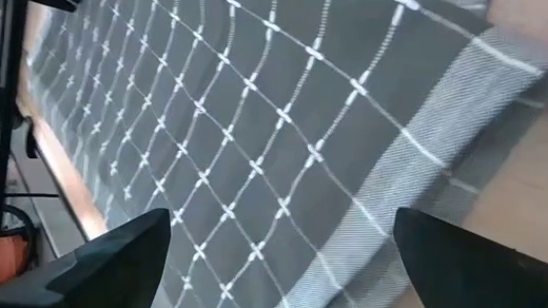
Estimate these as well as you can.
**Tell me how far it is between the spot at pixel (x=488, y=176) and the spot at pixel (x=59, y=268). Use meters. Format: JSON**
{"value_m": 0.137}

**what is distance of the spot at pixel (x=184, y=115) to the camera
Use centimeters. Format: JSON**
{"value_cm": 24.0}

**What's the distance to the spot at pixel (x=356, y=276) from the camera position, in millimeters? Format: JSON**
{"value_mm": 146}

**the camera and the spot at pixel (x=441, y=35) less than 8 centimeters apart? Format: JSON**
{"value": false}

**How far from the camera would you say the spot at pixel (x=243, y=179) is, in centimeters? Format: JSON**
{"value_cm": 20.2}

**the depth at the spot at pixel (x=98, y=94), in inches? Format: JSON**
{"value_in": 13.1}

